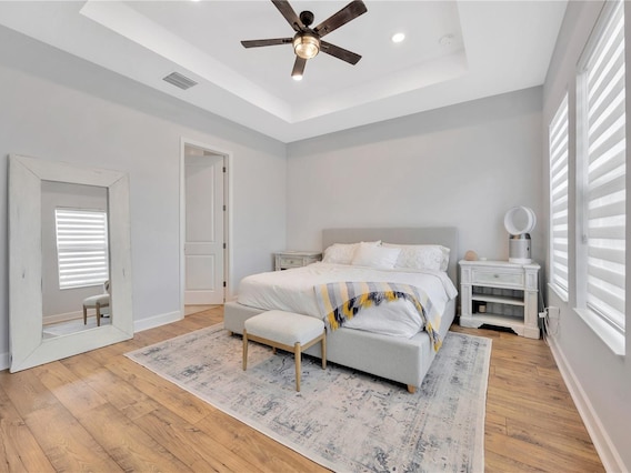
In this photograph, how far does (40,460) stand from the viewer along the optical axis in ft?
4.83

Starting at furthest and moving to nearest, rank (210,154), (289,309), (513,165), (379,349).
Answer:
(210,154) > (513,165) > (289,309) > (379,349)

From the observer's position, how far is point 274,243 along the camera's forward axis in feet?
17.1

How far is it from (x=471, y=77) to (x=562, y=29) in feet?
2.86

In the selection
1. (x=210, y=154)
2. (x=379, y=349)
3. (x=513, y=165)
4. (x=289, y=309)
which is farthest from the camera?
(x=210, y=154)

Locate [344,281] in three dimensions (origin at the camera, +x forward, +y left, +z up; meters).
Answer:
(2.65, -0.28, -0.42)

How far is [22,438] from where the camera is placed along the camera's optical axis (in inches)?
64.0

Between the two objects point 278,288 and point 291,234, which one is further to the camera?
point 291,234

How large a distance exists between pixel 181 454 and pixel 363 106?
398cm

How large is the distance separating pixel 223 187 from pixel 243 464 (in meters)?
3.71

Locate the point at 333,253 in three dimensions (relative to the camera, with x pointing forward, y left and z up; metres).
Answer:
(4.28, -0.28, -0.26)

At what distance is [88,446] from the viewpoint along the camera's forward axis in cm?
156

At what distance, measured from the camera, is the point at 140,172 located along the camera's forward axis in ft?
10.9

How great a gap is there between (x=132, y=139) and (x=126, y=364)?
2.41 metres

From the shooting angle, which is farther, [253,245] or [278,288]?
[253,245]

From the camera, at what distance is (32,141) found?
8.42 ft

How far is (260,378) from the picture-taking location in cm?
225

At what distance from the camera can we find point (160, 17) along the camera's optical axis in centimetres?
261

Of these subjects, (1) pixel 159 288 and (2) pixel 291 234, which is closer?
(1) pixel 159 288

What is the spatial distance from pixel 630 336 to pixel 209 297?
14.7 ft

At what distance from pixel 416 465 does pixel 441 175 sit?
342cm

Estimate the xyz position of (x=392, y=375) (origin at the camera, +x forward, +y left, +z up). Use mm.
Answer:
(2062, -570, -1028)

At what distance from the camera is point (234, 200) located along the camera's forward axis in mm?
4471
